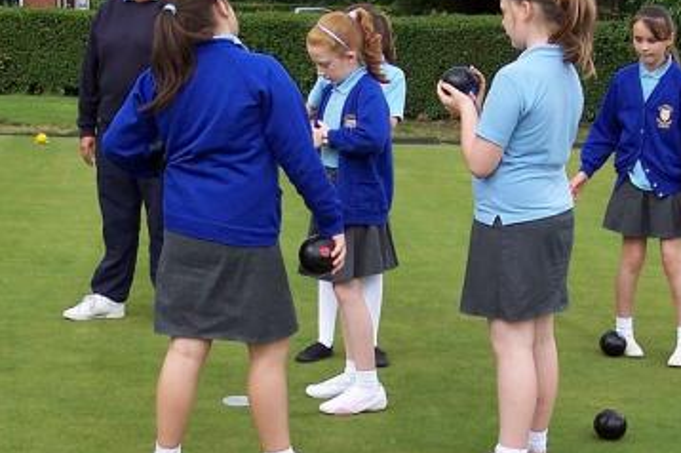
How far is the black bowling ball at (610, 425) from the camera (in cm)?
526.2
